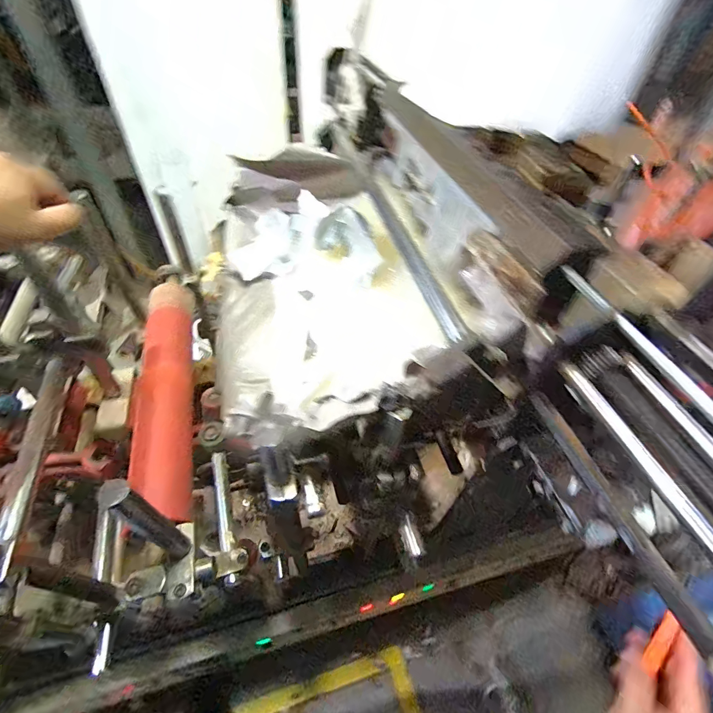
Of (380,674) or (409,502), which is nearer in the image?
(409,502)

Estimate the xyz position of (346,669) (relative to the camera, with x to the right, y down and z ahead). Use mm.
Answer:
(-31, 1010, 1191)

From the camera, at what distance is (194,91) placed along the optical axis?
1682mm

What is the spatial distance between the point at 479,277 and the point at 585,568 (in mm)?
1301

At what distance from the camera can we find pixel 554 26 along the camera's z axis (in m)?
0.486

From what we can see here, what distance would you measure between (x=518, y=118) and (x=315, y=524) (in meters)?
0.895

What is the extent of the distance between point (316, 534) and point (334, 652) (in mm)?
617

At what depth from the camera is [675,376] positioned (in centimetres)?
23.6

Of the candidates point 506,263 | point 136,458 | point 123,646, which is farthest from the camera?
point 123,646

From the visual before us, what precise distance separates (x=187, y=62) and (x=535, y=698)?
2730 mm

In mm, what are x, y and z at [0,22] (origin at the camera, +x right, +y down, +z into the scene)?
(-1523, -1429, 1580)

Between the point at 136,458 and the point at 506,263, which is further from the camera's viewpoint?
the point at 136,458

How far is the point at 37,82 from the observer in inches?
71.92

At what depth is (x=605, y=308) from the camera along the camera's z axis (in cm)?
26.2

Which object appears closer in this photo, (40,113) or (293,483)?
(293,483)

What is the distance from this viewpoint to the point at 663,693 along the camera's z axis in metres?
0.360

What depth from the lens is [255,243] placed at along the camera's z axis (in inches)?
21.79

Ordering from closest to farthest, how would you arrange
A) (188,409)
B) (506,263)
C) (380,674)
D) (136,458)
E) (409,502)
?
(506,263) → (136,458) → (188,409) → (409,502) → (380,674)

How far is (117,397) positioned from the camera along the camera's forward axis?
0.584m

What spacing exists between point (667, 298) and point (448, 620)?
1.412 m

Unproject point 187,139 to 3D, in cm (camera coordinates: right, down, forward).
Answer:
(-79.8, -102.1, 174.1)

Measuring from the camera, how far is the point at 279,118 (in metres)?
1.954

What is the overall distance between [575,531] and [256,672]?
1.178 meters
